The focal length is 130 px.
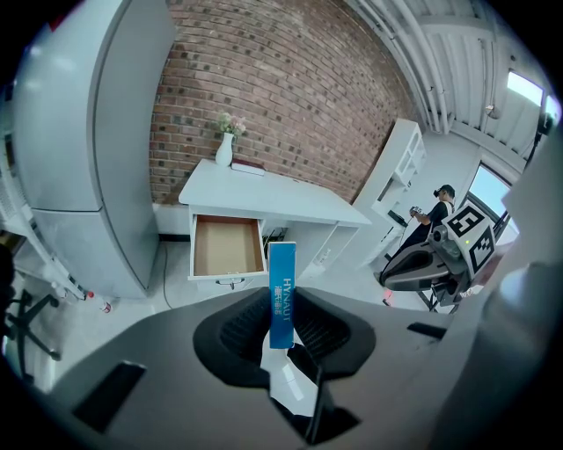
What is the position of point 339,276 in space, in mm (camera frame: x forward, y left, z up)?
(1538, -714, -663)

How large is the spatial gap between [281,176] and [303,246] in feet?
2.240

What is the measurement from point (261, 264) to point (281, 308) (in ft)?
1.664

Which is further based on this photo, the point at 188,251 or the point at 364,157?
the point at 364,157

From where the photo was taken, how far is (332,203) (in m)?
1.037

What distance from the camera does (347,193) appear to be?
175.7 cm

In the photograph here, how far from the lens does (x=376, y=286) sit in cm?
158.5

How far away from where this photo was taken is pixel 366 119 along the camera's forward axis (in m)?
1.113

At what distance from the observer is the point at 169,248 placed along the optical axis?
3.317 feet

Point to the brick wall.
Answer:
[289, 96]

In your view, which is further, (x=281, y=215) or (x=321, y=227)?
(x=321, y=227)

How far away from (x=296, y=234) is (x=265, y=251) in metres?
0.384

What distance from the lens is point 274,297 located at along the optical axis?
10.7cm

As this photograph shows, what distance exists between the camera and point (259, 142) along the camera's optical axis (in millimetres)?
944

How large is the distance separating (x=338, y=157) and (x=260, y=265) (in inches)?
53.94

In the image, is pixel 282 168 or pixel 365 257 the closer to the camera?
pixel 282 168

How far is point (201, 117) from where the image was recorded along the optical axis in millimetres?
671

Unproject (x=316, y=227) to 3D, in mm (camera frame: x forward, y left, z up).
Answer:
(1106, -287, -28)

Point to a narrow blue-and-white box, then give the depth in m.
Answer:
(282, 295), 0.107 m
